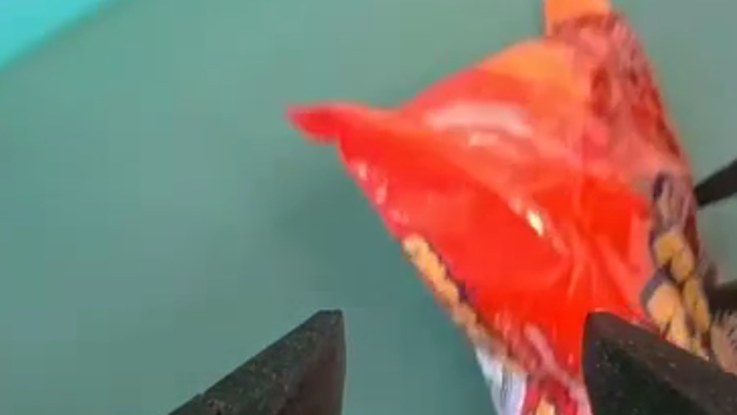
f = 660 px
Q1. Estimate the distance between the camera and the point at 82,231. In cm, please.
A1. 14.2 cm, roughly.

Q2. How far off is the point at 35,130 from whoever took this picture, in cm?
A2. It's about 14.2 cm away.

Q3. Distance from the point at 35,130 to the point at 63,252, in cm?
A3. About 2.6 cm.

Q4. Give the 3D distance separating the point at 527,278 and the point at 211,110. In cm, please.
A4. Approximately 8.3 cm.

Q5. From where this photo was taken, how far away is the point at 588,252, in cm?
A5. 13.7 cm, roughly.

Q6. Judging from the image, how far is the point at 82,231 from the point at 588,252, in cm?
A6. Best guess: 10.7 cm.

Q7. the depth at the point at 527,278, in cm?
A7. Around 13.1 cm.

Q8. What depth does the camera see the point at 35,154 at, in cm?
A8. 14.1 cm or so.

